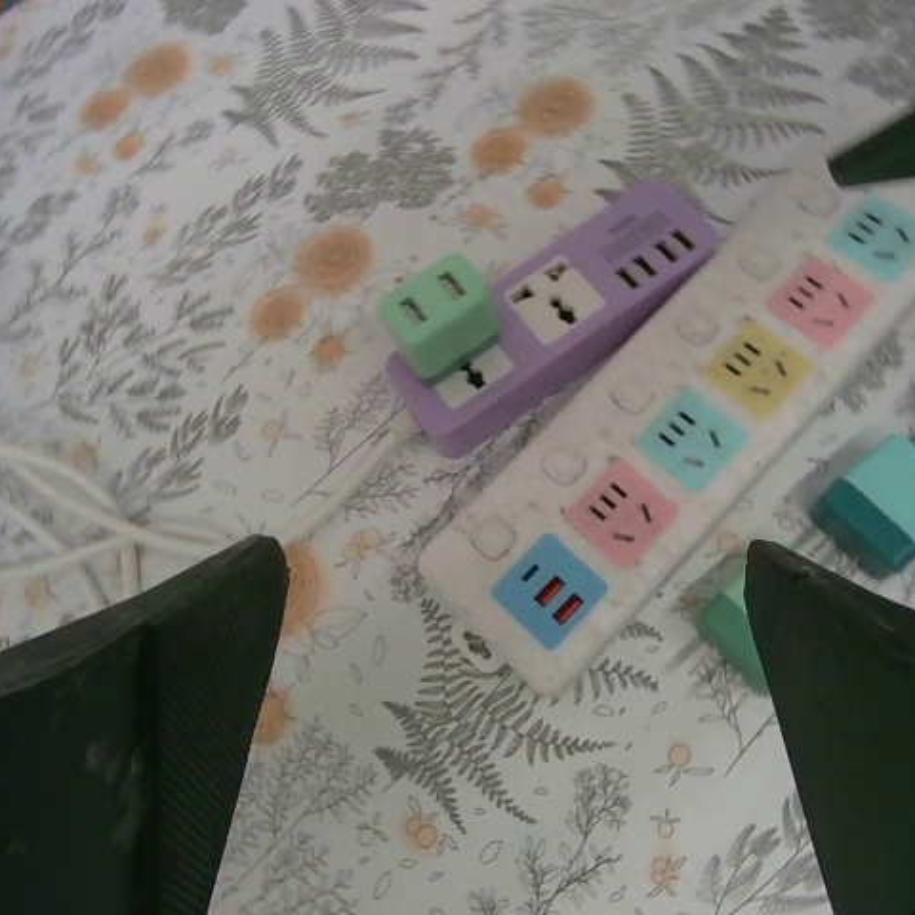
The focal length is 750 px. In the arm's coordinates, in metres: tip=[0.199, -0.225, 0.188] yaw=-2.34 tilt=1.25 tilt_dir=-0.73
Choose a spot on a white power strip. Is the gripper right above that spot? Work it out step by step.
White power strip: pixel (704, 429)
Where the gripper would land: (563, 650)
Gap right in the picture ~ 0.060 m
Gap up in the picture ~ 0.087 m
Picture right, in the arm's axes = (cos(yaw), sin(yaw)) = (cos(-2.34), sin(-2.34)) = (-0.696, -0.718)
Picture up, in the arm's axes = (-sin(yaw), cos(yaw)) = (0.718, -0.696)
Move = gap right * picture right + gap up * picture up = 0.060 * (-0.696, -0.718) + 0.087 * (0.718, -0.696) = (0.021, -0.104) m
New position = tip + move = (0.199, -0.225) + (0.021, -0.104) = (0.220, -0.329) m
Distance to move = sqrt(0.021**2 + (-0.104)**2) = 0.106 m
Lined up (within 0.02 m)? 0.106 >= 0.02, so no
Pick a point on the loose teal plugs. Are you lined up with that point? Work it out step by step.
Loose teal plugs: pixel (894, 500)
Where the gripper would land: (563, 650)
Gap right in the picture ~ 0.131 m
Gap up in the picture ~ 0.056 m
Picture right, in the arm's axes = (cos(yaw), sin(yaw)) = (cos(-2.34), sin(-2.34)) = (-0.696, -0.718)
Picture up, in the arm's axes = (-sin(yaw), cos(yaw)) = (0.718, -0.696)
Move = gap right * picture right + gap up * picture up = 0.131 * (-0.696, -0.718) + 0.056 * (0.718, -0.696) = (-0.051, -0.133) m
New position = tip + move = (0.199, -0.225) + (-0.051, -0.133) = (0.148, -0.358) m
Distance to move = sqrt((-0.051)**2 + (-0.133)**2) = 0.142 m
Lined up (within 0.02 m)? 0.142 >= 0.02, so no
